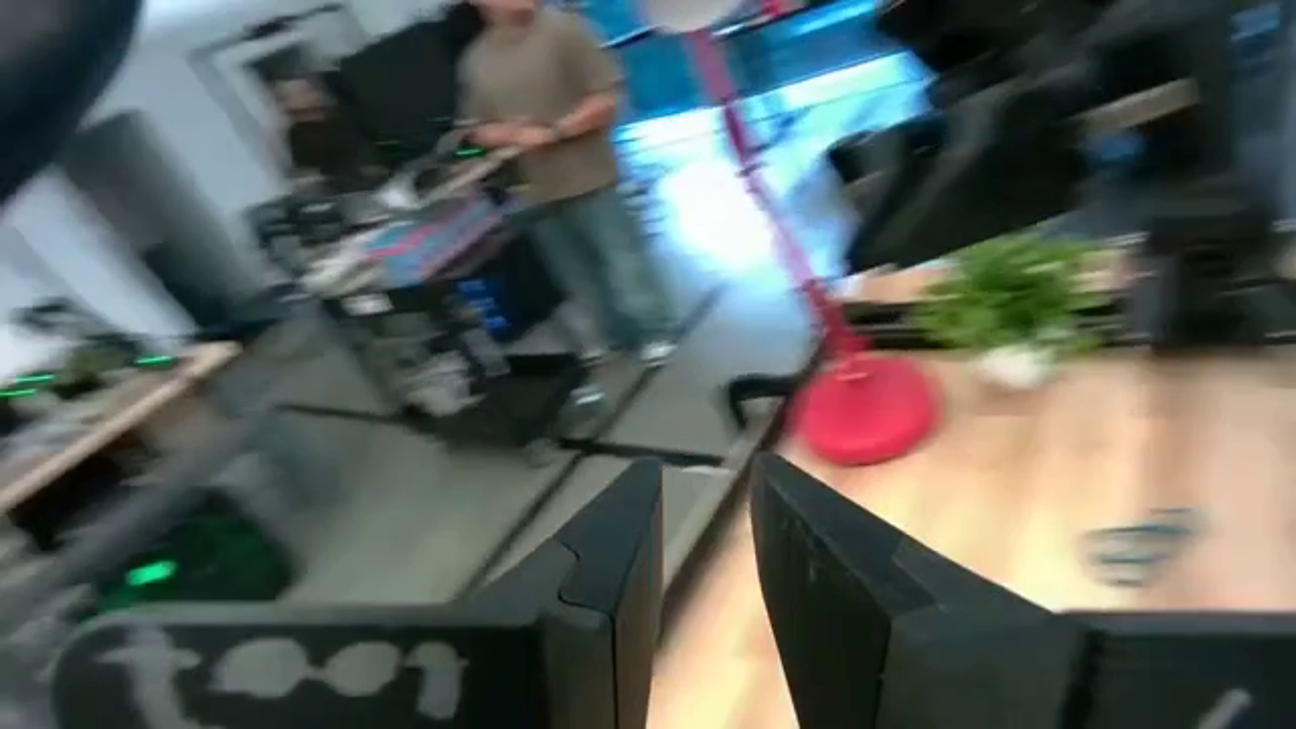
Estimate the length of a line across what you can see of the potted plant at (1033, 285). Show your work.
Actual size ~ 12.8 cm
Opposite edges: (976, 363), (1066, 241)
Size in the image = sqrt((1066 - 976)**2 + (363 - 241)**2) = 152 px
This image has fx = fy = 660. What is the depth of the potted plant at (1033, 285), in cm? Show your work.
Depth = focal length * actual size / size in the image = 660 * 12.8 / 152 = 55.6 cm
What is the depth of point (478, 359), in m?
2.351
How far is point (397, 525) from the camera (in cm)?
261.0
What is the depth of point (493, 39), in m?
2.114
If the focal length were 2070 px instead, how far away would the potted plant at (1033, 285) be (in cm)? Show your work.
Depth = focal length * actual size / size in the image = 2070 * 12.8 / 152 = 174.3 cm
